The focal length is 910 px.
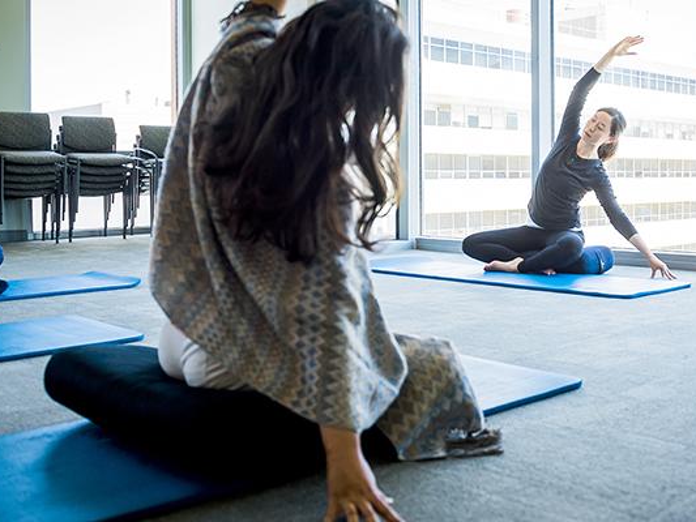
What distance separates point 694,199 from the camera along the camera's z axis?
486 cm

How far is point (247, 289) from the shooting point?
1.30 meters

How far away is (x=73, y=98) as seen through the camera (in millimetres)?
7511

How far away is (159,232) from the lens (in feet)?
4.52

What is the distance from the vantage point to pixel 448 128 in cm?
626

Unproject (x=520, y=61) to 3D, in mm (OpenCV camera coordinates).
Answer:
(1094, -1266, 5716)

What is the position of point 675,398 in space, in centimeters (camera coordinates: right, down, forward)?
(75, 32, 204)

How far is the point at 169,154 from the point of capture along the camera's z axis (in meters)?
1.38

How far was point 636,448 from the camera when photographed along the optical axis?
1.67 meters

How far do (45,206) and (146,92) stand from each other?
1.52m

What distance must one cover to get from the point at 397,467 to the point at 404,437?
0.06m

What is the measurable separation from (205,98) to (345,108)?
0.71 ft

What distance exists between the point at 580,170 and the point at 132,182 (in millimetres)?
3929

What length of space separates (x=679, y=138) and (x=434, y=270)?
1.60m

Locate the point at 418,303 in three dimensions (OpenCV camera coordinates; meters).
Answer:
(0.29, 0.17, 3.67)

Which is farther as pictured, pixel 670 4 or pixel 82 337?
pixel 670 4

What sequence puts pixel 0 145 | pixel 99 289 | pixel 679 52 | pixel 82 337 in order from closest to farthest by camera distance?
pixel 82 337
pixel 99 289
pixel 679 52
pixel 0 145

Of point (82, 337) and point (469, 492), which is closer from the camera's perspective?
point (469, 492)

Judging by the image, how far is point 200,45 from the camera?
26.6ft

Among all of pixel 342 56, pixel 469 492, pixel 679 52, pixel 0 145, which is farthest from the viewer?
pixel 0 145

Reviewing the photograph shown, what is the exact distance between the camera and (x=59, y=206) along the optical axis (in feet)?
22.7

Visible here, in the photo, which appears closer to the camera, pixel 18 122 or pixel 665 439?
pixel 665 439

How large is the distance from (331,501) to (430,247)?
517cm
